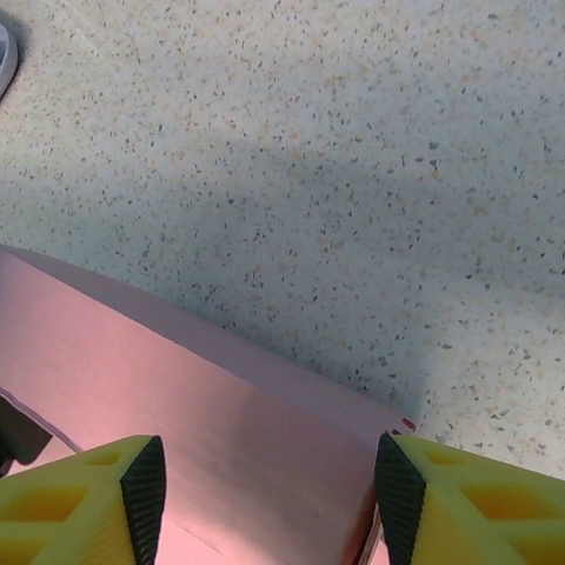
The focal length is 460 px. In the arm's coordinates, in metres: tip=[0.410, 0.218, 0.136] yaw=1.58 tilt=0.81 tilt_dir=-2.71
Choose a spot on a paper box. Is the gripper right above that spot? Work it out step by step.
Paper box: pixel (271, 444)
Where the gripper would land: (308, 449)
Gap right in the image: about -0.009 m
Gap up in the image: about 0.001 m
Image right, in the arm's axes = (cos(yaw), sin(yaw)) = (cos(1.58), sin(1.58)) = (-0.009, 1.000)
Image up, in the arm's axes = (-sin(yaw), cos(yaw)) = (-1.000, -0.009)
Move = gap right * image right + gap up * image up = -0.009 * (-0.009, 1.000) + 0.001 * (-1.000, -0.009) = (-0.001, -0.009) m
Goal = tip + move = (0.410, 0.218) + (-0.001, -0.009) = (0.409, 0.209) m
Distance to move = sqrt((-0.001)^2 + (-0.009)^2) = 0.009 m
Lined up (within 0.02 m)? 0.009 < 0.02, so yes
